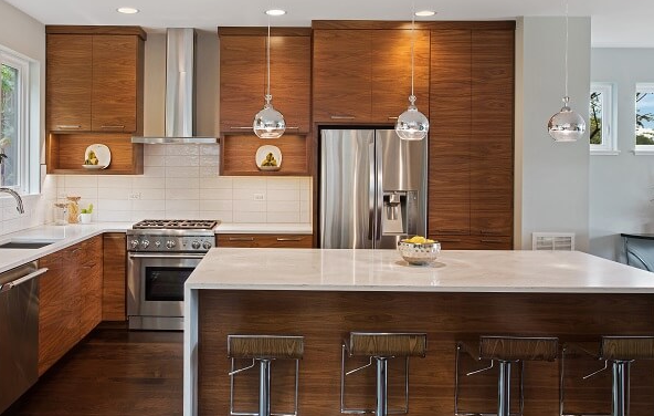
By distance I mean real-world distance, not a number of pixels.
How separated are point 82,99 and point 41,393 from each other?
273 cm

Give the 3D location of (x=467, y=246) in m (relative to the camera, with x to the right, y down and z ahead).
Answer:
(1.18, 0.32, 5.60)

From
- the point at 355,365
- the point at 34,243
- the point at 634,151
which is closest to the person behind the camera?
the point at 355,365

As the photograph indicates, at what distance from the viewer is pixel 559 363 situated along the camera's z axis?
138 inches

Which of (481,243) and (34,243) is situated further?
(481,243)

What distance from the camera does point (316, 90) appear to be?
5.56 m

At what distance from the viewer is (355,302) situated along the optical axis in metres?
3.43

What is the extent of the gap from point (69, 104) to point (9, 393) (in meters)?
2.98

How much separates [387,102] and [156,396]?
9.94 feet

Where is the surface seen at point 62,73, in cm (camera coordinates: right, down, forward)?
(-235, -119, 568)

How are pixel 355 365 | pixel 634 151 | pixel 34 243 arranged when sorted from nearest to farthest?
pixel 355 365, pixel 34 243, pixel 634 151

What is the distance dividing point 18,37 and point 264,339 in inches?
141

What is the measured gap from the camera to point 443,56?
5.60m

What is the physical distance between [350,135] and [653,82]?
360 cm

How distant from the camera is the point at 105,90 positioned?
572 cm

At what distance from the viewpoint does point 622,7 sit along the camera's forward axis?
5.08m

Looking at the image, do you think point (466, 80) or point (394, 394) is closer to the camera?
point (394, 394)

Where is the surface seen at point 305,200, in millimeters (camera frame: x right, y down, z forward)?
(-210, -70, 6276)

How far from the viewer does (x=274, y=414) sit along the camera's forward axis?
342cm

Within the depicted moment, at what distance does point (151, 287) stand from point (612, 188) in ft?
15.6

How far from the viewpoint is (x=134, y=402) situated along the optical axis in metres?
3.92

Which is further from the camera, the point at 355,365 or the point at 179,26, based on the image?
the point at 179,26

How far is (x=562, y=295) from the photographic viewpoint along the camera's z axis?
348cm
